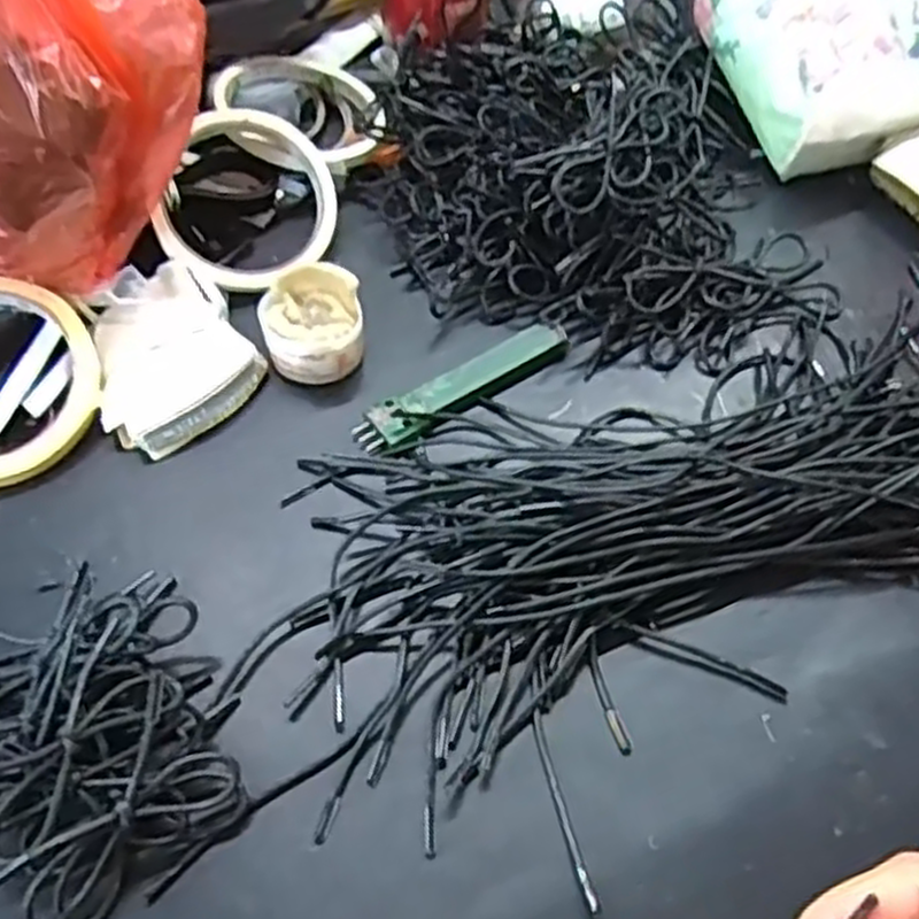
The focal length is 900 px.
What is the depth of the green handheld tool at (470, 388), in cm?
41.1
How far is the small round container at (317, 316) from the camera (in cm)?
41.7
